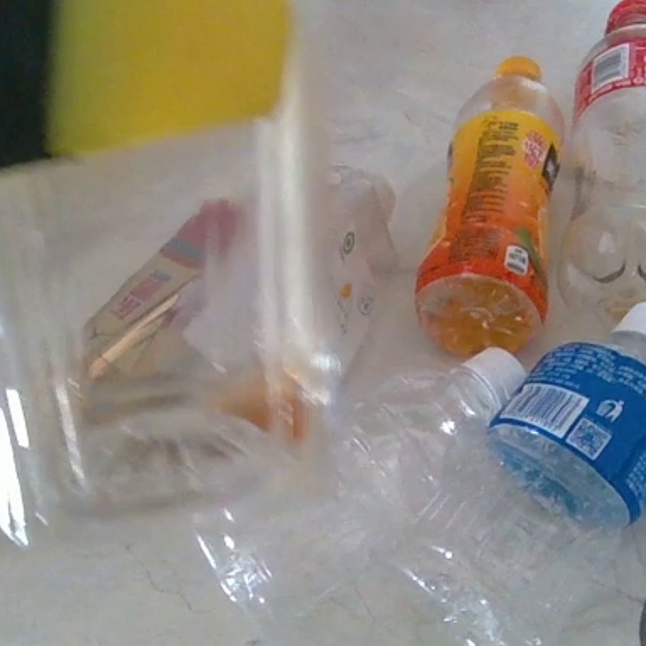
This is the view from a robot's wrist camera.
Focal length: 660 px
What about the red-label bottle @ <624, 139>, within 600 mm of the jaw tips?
yes

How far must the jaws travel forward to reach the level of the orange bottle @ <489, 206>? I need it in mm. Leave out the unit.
253

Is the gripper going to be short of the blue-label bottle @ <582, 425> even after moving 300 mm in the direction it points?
no

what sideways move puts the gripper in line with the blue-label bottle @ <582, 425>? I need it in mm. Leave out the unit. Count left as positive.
-98

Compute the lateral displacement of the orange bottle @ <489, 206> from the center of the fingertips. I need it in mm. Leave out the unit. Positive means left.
-87

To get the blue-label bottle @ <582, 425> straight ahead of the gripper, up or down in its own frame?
down

